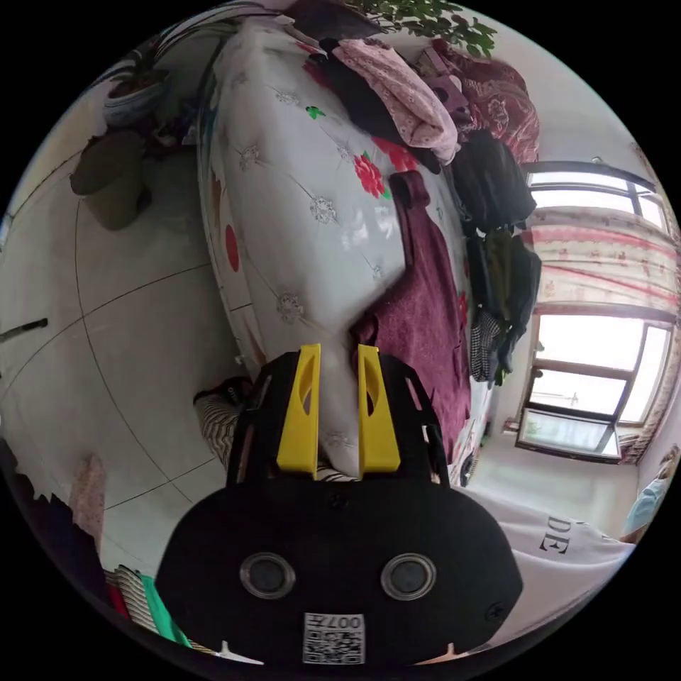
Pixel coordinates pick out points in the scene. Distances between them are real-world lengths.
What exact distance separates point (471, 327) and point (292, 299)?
748 millimetres

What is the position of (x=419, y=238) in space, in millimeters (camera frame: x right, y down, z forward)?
(151, -207, 336)

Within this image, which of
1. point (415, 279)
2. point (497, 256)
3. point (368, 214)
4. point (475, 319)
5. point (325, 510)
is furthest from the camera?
point (475, 319)

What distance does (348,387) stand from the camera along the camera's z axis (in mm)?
249

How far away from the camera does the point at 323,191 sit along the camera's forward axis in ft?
0.61

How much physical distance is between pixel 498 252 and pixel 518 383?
68.02 inches

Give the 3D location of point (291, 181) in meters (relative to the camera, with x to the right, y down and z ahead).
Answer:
(-0.052, -0.172, 0.163)

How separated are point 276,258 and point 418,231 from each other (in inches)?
11.33

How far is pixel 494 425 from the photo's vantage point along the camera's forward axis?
1888 mm

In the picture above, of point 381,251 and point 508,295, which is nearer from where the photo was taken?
point 381,251

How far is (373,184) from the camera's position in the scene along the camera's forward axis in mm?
246

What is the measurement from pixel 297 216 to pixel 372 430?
20.4 centimetres

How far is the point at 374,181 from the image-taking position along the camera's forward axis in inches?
9.68

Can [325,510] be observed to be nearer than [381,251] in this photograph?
Yes

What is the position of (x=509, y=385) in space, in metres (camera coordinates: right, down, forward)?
(1.738, 0.408, 1.600)

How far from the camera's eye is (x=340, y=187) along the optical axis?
0.661 feet

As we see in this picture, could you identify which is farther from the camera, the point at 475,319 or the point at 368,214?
the point at 475,319

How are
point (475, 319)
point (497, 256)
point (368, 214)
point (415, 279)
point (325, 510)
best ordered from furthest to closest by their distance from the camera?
point (475, 319) > point (497, 256) > point (415, 279) > point (368, 214) > point (325, 510)

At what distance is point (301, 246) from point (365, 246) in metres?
0.10

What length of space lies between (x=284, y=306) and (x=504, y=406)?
252.4 cm

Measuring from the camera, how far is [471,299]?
0.67 meters

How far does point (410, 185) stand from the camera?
27.1cm

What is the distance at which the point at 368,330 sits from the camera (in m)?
0.24
